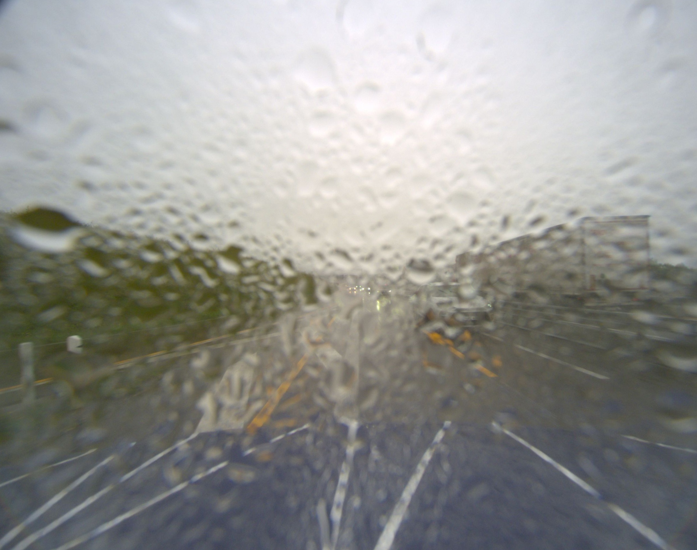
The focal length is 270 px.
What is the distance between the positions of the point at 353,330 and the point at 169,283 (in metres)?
16.6

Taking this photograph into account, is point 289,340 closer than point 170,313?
Yes

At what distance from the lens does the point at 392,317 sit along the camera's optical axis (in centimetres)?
1335

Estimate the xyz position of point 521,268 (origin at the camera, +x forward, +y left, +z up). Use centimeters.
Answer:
(1448, -948, 34)

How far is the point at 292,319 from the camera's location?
45.8 feet

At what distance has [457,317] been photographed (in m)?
9.09

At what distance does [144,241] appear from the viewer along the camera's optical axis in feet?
78.1

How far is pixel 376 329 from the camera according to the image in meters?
9.84

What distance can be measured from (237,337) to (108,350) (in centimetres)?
1107

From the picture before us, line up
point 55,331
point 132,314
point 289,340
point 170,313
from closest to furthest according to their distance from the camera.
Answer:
point 289,340, point 55,331, point 132,314, point 170,313

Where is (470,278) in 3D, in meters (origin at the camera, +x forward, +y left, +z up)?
(21.02, -9.68, -0.36)

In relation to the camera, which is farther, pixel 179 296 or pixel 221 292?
pixel 221 292

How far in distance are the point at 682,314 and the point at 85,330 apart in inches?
925

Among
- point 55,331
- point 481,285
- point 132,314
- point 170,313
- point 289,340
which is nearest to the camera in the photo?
point 289,340

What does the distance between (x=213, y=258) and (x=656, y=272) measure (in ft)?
110

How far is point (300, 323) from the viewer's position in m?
12.6

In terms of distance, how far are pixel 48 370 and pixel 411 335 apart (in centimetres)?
924

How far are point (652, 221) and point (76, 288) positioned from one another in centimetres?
2505

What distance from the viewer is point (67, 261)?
16135 millimetres

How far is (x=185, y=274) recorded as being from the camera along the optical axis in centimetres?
2259

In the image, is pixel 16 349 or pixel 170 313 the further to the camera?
pixel 170 313

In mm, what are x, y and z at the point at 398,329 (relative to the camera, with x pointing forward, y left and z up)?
(10024, -1904, -2060)

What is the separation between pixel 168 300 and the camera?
18.1m
